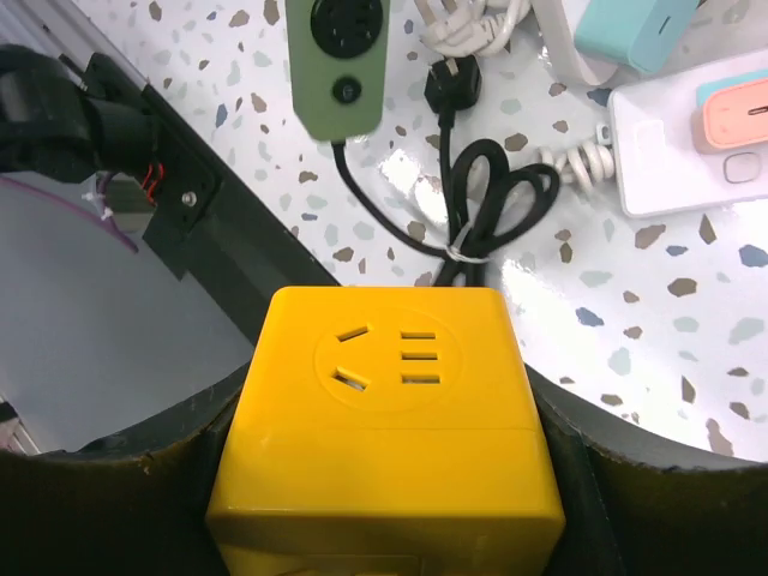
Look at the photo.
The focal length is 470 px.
I want to know how far the yellow adapter at column 385, row 450 is from the black plug at column 454, row 81. Report lengths in m.
Answer:
0.271 m
what depth is the white adapter at column 561, row 35 at
Report lengths in m.
Answer:
0.266 m
How wide must the gripper open to fit around the black plug at column 454, row 81, in m?
Answer:
0.038 m
Depth to the black plug at column 454, row 81, please. Report lengths in m.
Answer:
0.296 m
Say the depth of the yellow adapter at column 385, row 450. Report lengths in m.
Answer:
0.083 m
